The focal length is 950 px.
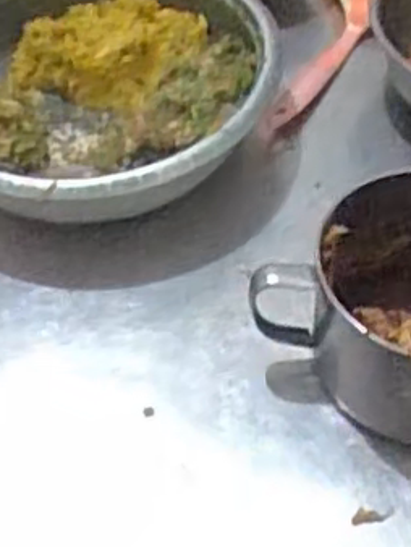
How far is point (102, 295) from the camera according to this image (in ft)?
2.197

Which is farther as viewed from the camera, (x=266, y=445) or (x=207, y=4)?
(x=207, y=4)

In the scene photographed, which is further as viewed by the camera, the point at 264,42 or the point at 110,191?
the point at 264,42

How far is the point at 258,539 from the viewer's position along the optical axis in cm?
56.2

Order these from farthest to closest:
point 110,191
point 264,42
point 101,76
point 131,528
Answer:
point 101,76, point 264,42, point 110,191, point 131,528

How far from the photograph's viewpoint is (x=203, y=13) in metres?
0.787

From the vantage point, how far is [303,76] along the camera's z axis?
31.30 inches

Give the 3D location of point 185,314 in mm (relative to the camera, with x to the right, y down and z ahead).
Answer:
(-14, 28, 657)

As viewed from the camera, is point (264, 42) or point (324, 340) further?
point (264, 42)

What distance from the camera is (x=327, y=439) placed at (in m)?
0.595

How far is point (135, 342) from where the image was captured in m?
0.643

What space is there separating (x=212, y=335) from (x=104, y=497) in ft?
0.426

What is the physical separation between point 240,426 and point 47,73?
361mm

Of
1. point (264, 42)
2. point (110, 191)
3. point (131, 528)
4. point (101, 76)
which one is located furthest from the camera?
point (101, 76)

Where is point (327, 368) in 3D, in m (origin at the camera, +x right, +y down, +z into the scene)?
(0.076, 0.059, 0.612)

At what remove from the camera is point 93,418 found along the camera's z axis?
2.005ft

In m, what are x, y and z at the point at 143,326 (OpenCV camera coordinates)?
(-0.043, 0.036, 0.652)

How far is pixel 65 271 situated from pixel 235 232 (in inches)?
5.28

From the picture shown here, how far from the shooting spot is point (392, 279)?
25.06 inches

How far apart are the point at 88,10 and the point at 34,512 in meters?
0.427

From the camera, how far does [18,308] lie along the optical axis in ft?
2.170

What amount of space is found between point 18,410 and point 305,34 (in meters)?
0.425

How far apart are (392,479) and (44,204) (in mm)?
282
